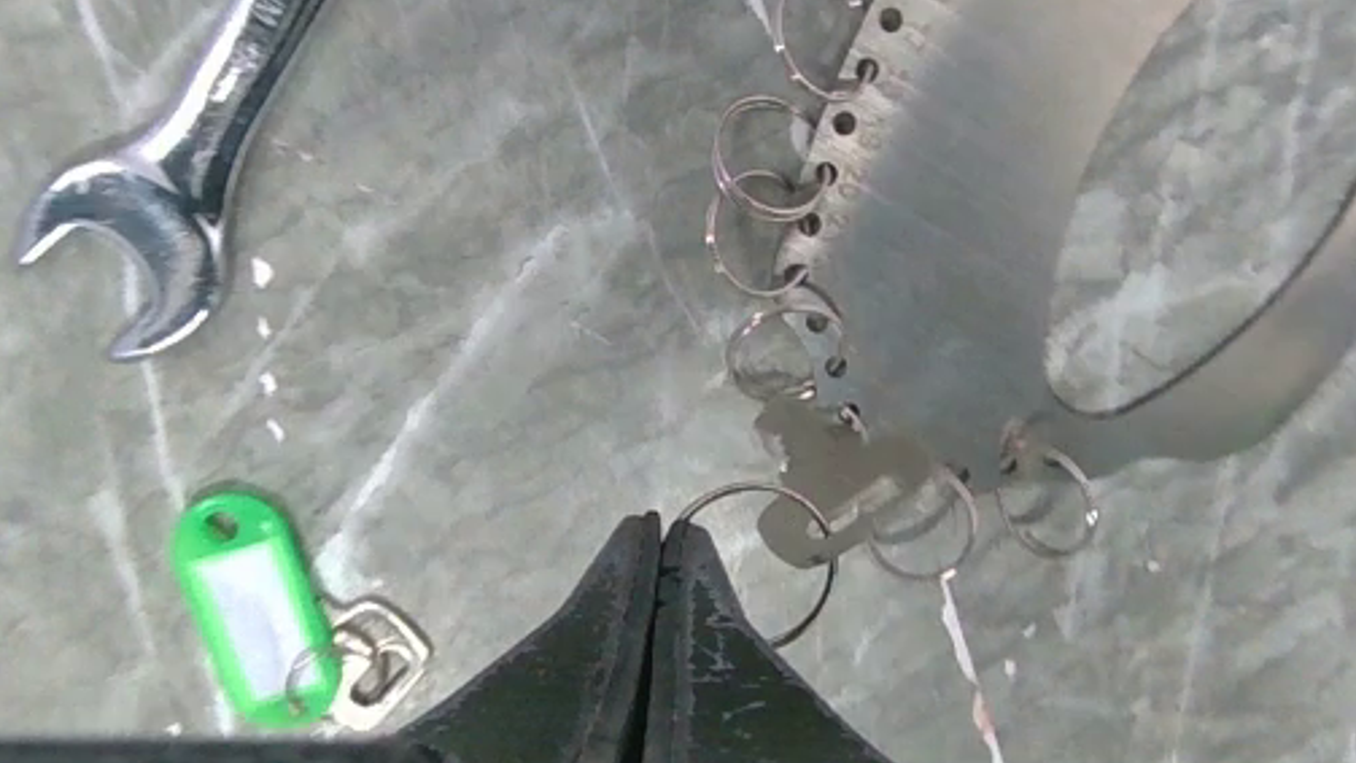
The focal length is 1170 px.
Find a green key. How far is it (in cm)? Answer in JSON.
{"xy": [238, 562], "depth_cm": 22.0}
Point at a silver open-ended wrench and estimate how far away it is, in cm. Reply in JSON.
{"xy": [144, 190], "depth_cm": 20.2}
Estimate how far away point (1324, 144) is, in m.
0.222
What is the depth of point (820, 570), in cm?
23.5
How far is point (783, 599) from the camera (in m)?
0.236
